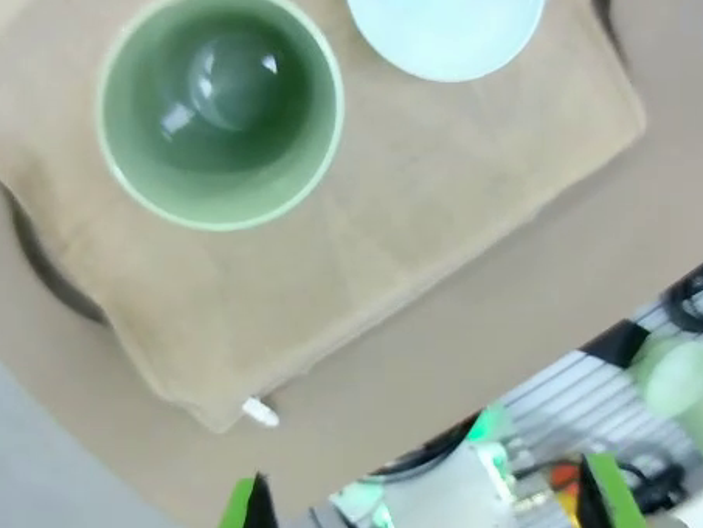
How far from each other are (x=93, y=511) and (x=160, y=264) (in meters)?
1.629

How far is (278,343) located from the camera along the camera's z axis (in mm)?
397

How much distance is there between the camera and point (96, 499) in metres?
1.575

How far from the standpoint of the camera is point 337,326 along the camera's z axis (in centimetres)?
39.6

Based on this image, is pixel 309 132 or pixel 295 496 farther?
pixel 295 496

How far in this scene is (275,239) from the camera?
0.374m

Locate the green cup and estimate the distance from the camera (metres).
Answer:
(218, 106), 0.334 metres

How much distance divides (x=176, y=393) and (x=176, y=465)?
0.089 metres

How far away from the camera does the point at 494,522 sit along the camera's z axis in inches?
21.50

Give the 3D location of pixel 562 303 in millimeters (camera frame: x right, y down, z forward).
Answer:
(174, 32, 443)

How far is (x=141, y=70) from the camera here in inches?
8.61

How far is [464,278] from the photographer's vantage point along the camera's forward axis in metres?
0.419

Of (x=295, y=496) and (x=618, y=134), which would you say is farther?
(x=295, y=496)

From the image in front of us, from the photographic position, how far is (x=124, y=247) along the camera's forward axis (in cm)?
35.9

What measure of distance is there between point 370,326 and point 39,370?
0.264 m

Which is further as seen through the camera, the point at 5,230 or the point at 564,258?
the point at 564,258

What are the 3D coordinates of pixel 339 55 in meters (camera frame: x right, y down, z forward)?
(-0.009, -0.130, 0.336)

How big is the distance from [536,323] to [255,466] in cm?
26.6
